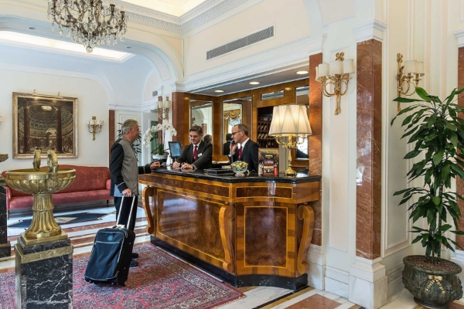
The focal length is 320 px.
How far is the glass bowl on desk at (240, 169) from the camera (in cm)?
344.2
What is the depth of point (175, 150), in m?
4.844
